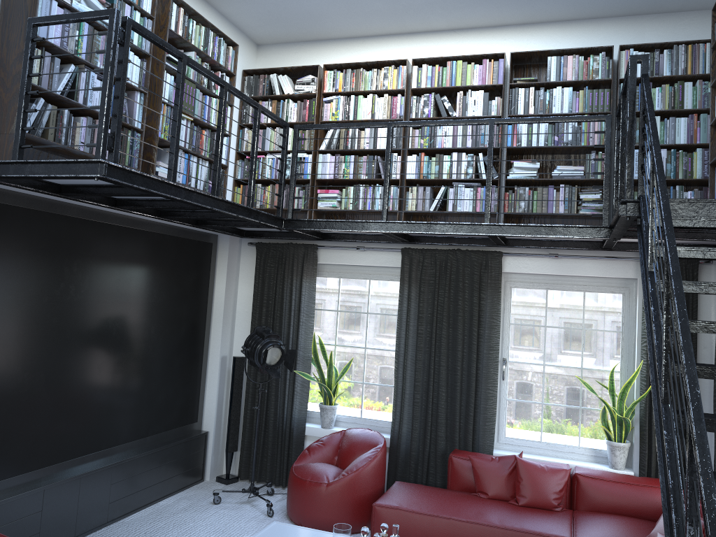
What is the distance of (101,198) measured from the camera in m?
4.50

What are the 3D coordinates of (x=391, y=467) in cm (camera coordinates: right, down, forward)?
(31, 206, 569)

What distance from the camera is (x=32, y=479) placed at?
13.8 feet

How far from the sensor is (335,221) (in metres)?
5.18

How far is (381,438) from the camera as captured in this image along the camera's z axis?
5391 millimetres

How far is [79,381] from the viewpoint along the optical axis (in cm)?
458

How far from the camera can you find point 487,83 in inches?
220

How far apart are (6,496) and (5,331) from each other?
105 centimetres

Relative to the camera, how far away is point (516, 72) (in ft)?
18.9

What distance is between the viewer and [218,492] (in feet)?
17.8

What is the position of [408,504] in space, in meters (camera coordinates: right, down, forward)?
(0.38, 1.98, 4.70)

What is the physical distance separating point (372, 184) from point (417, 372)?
1.84m

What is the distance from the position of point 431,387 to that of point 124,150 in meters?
3.27

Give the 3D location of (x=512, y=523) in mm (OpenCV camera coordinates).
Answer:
(1108, 2001, 4433)

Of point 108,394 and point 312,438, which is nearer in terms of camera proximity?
point 108,394

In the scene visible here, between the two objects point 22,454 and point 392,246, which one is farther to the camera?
point 392,246

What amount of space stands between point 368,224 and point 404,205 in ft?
2.33

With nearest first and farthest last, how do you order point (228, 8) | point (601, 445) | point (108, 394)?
point (108, 394) → point (601, 445) → point (228, 8)

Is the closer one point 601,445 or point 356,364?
point 601,445

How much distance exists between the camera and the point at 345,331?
20.4 feet

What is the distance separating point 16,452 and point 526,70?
201 inches

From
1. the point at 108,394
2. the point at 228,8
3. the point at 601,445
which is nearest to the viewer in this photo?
the point at 108,394

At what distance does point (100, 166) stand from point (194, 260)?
2.72 meters
